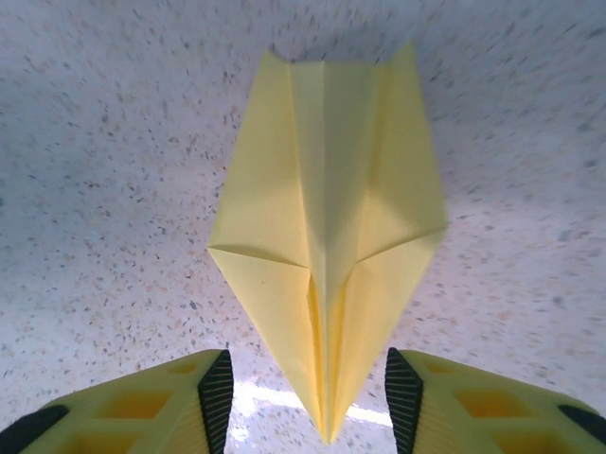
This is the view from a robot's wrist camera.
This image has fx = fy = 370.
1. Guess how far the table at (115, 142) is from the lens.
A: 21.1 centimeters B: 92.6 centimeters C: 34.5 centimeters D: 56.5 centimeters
A
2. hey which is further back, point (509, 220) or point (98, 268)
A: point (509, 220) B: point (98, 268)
B
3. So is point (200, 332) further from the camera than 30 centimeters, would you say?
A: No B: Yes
A
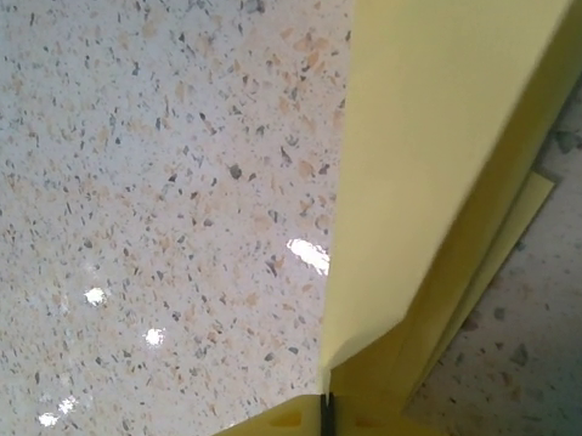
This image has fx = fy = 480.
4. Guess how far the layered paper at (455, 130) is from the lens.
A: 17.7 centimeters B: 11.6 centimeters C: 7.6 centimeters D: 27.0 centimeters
C
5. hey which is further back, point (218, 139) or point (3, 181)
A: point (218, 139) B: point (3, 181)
B
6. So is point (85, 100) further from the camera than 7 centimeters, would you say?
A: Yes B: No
A
